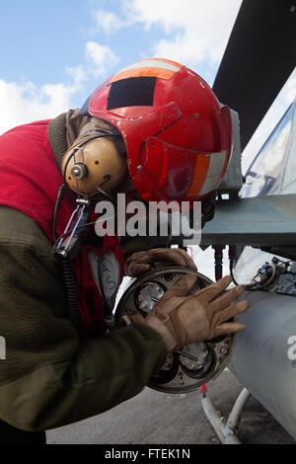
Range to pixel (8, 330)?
60.9 centimetres

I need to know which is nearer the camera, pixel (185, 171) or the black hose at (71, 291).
The black hose at (71, 291)

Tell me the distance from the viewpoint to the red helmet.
77.1 centimetres

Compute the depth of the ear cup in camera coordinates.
70.9 centimetres

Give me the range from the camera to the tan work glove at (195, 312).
77.1 centimetres

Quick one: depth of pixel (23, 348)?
61.9 centimetres

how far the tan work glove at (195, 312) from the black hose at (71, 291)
21.9 centimetres

